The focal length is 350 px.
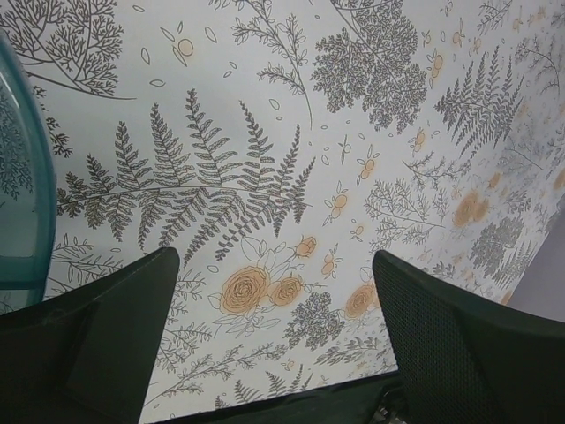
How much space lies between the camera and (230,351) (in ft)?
0.871

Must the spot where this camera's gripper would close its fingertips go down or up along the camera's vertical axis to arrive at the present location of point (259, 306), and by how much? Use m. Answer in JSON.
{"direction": "down", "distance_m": 0.051}

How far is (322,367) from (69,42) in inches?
13.46

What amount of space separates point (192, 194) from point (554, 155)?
1.771 ft

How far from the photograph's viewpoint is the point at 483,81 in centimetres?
31.2

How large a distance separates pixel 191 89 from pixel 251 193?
7.2 cm

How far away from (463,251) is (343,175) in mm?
273

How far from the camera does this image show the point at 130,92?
0.511ft

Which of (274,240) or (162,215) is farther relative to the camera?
(274,240)

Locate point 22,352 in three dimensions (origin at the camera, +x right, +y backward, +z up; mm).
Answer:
(-45, -60, -24)

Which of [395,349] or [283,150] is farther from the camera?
[283,150]

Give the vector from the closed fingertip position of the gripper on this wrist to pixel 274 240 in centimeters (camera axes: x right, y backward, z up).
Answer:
(0.1, -9.5, 0.0)

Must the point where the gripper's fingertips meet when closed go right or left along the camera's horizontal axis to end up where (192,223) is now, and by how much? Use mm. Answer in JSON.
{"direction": "left", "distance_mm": 47}

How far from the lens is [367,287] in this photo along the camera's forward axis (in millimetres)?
342

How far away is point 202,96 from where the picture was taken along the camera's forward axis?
175 mm

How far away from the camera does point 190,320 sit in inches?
9.06

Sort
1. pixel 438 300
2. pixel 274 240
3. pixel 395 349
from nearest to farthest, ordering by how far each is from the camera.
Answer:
1. pixel 438 300
2. pixel 395 349
3. pixel 274 240

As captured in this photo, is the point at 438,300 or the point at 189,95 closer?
the point at 438,300

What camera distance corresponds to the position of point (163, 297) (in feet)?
0.437

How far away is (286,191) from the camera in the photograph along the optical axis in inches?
9.14

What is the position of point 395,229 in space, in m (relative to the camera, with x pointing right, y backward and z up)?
(0.113, -0.327, -0.013)

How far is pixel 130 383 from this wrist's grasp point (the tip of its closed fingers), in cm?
7.1

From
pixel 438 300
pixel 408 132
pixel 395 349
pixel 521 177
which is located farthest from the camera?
pixel 521 177

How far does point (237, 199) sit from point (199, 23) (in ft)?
0.315

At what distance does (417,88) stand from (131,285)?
251 millimetres

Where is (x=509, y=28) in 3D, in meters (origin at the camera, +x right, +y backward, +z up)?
(0.207, -0.302, 0.164)

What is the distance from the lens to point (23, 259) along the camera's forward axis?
3.26 inches
